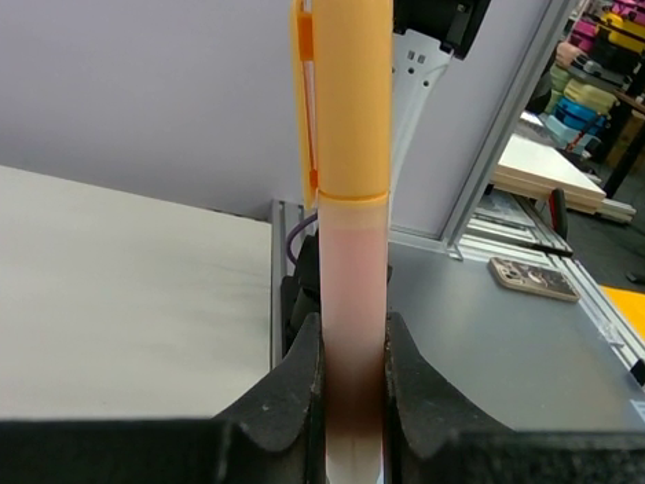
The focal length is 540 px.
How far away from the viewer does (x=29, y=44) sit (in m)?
0.70

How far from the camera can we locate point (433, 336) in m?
0.67

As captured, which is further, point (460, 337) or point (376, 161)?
point (460, 337)

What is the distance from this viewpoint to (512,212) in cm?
109.3

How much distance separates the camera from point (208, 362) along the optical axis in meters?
0.53

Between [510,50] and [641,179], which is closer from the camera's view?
[510,50]

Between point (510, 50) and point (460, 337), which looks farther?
point (510, 50)

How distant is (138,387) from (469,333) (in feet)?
1.36

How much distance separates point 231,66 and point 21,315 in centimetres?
40.9

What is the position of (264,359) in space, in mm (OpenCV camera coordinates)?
(-58, 120, 551)

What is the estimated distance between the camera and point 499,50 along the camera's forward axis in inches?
29.73

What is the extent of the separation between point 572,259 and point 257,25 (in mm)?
704

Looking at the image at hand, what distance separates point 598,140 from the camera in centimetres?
414.6

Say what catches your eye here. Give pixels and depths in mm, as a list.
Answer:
- orange cap (354, 77): 94 mm
- orange pen (351, 283): 109 mm

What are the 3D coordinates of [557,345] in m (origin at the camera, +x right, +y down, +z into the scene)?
(0.329, 0.145, 0.727)

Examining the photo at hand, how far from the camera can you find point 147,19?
2.299 feet

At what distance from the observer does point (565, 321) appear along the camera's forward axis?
795 millimetres

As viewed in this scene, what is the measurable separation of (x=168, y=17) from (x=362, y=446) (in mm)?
698
